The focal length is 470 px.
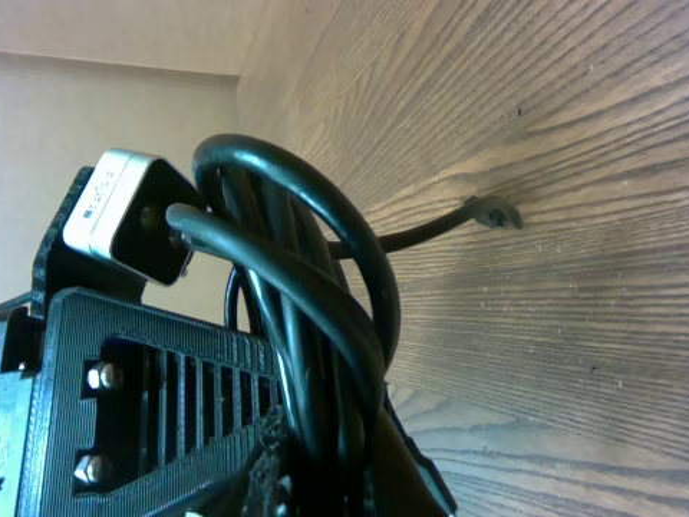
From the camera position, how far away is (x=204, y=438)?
0.114m

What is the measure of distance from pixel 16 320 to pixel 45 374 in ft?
0.080

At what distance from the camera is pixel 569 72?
224 mm

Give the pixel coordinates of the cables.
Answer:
[322,310]

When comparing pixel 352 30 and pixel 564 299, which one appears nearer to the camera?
pixel 564 299

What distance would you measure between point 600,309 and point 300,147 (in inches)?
18.16

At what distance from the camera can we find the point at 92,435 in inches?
4.32

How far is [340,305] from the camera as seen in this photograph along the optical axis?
3.04 inches

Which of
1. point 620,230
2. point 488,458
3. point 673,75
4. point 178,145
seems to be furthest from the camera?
point 178,145

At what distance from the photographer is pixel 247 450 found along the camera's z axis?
0.108m

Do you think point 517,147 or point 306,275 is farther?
point 517,147

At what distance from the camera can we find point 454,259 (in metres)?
0.323

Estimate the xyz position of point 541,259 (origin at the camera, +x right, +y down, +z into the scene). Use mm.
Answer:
(107, 0, 251)

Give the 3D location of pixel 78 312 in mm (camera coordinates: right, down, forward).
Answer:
(-67, 14, 118)

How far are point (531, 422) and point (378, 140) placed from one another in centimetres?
25.6

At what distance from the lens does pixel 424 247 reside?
14.05 inches

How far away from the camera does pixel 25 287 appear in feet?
2.647

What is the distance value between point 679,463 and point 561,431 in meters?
0.061
